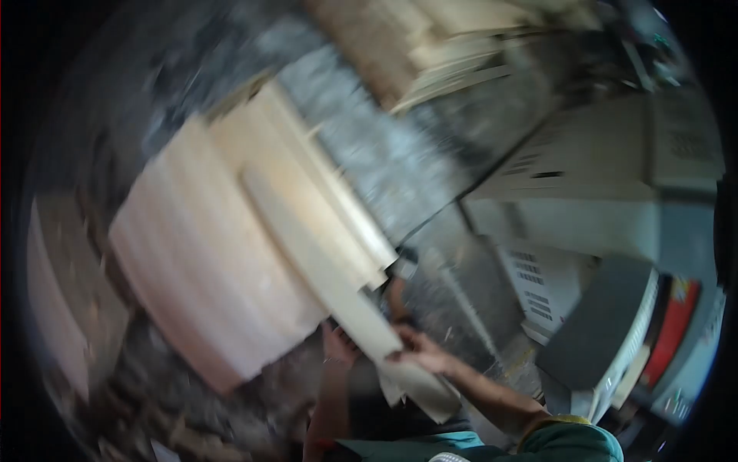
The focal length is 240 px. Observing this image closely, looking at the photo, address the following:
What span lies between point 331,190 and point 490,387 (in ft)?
2.462

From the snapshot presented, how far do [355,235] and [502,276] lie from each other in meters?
0.902

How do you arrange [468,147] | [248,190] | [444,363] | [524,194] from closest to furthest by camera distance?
1. [444,363]
2. [248,190]
3. [524,194]
4. [468,147]

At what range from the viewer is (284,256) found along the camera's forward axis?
2.284 feet

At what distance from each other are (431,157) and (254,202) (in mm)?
813

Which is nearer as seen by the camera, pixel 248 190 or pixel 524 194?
pixel 248 190

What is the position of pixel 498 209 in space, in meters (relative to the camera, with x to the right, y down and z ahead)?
(0.506, -0.100, 0.855)

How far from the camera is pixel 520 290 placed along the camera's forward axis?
43.56 inches

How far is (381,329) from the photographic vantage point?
45.6 centimetres

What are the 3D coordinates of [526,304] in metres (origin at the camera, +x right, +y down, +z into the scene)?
(0.893, 0.405, 1.113)

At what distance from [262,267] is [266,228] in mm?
122

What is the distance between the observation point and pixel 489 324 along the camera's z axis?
1283 millimetres

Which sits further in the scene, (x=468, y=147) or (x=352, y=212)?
(x=468, y=147)

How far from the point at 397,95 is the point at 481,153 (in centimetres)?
59.6

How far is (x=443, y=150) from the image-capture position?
1090 millimetres

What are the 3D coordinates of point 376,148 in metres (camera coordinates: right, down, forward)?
(0.019, -0.392, 1.035)

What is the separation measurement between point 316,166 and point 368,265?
40.2cm

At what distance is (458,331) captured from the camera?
130.0cm

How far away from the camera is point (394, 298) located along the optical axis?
0.968 m

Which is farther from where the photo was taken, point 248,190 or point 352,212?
point 352,212

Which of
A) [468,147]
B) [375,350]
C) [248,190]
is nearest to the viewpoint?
[375,350]

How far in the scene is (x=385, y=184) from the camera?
3.453ft

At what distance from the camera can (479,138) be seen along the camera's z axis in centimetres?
112.5
